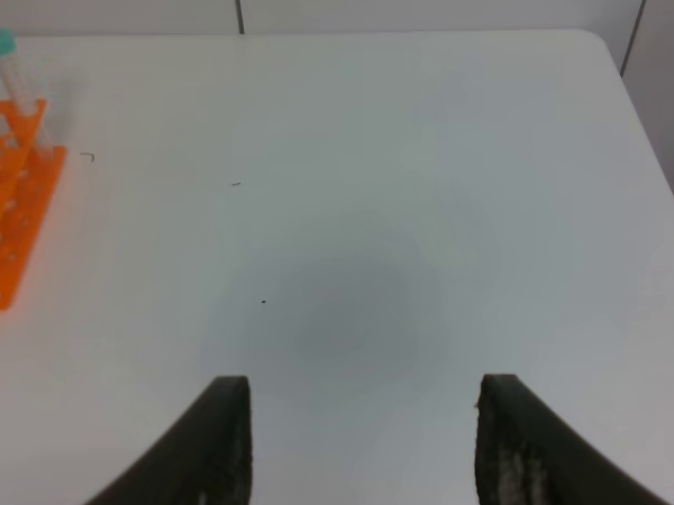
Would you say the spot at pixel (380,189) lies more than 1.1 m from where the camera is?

no

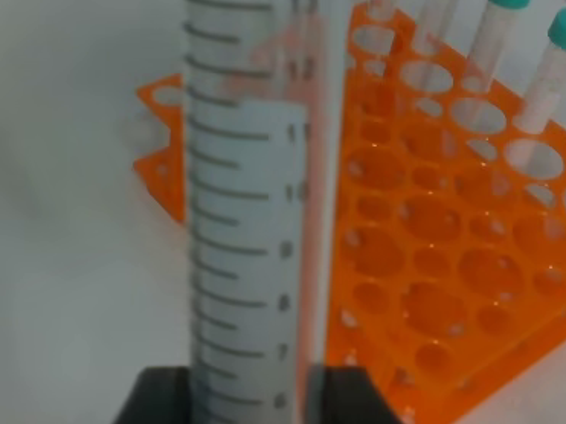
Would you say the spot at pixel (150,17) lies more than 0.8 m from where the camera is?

no

